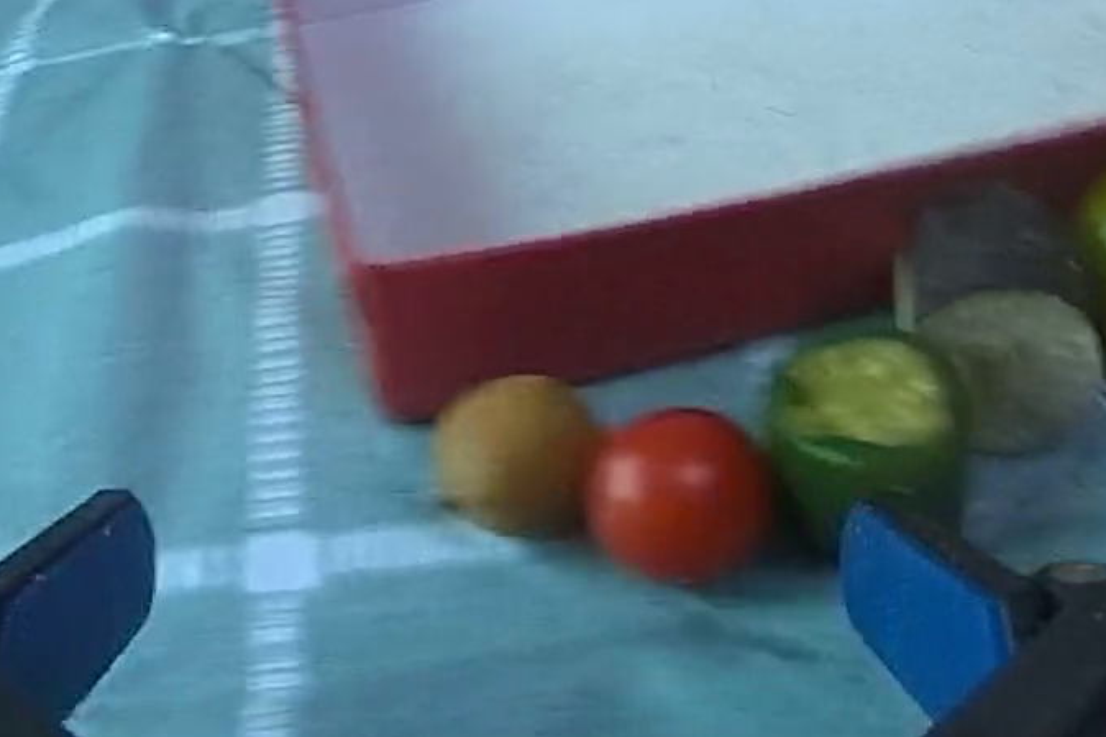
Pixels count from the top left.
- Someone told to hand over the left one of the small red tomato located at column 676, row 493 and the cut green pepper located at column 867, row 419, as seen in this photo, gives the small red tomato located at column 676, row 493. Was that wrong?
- No
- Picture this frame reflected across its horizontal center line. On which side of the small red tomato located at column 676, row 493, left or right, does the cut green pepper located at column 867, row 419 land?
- Right
